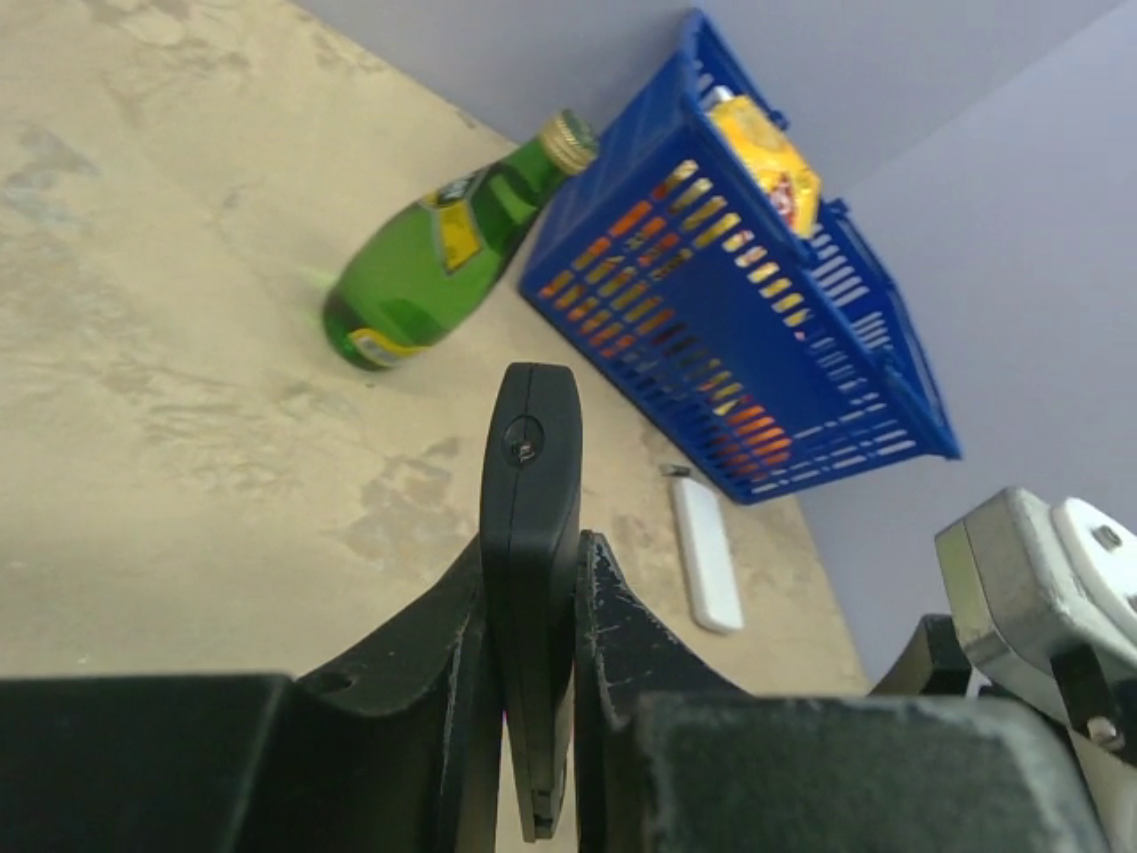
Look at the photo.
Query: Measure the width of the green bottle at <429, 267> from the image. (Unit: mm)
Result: About 55 millimetres.
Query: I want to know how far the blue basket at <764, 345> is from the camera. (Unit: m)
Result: About 0.558 metres.
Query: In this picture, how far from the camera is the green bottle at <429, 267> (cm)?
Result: About 35.2 centimetres.
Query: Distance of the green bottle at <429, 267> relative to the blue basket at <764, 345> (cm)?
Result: About 30.6 centimetres.
